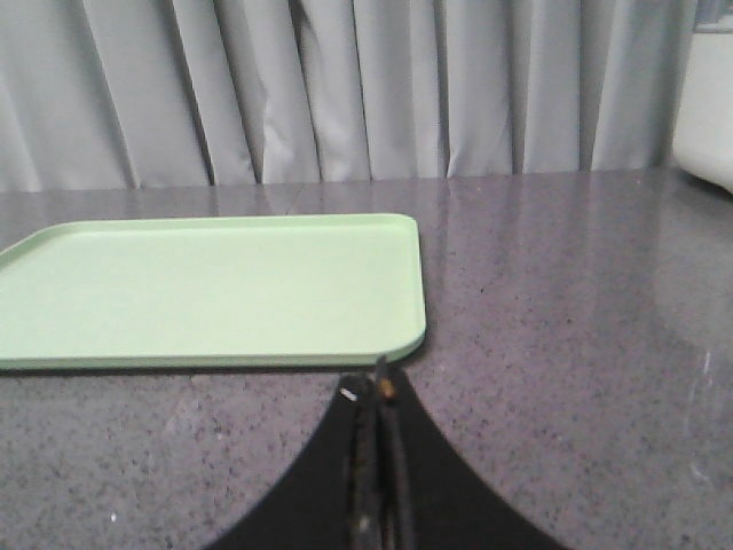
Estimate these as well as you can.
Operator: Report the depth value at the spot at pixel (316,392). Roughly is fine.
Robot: 31 cm
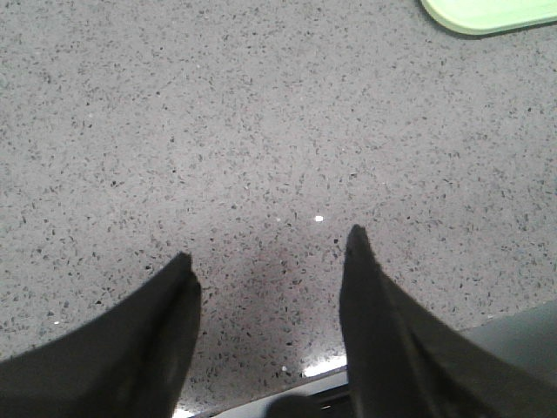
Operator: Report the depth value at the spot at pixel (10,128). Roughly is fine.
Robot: 25 cm
